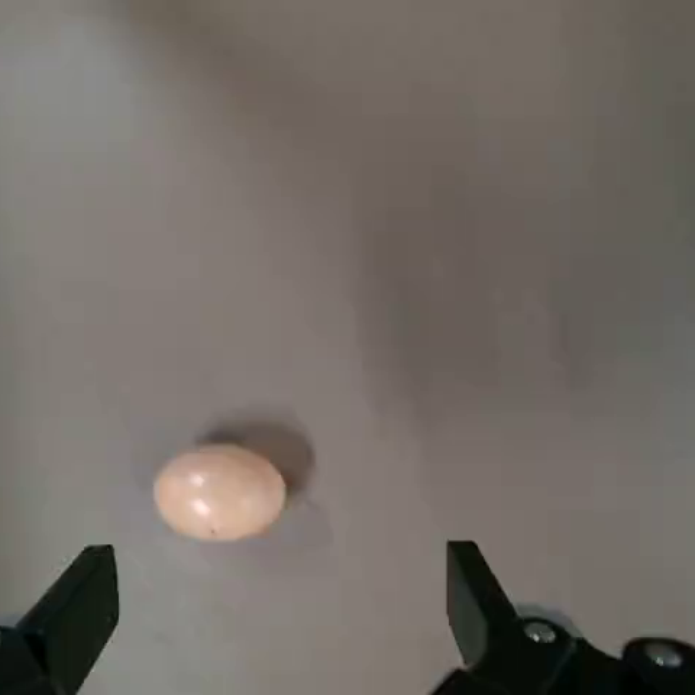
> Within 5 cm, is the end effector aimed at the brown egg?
Yes
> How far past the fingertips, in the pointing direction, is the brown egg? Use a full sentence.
The remaining forward travel before the fingers are even with the brown egg is 8.2 cm.
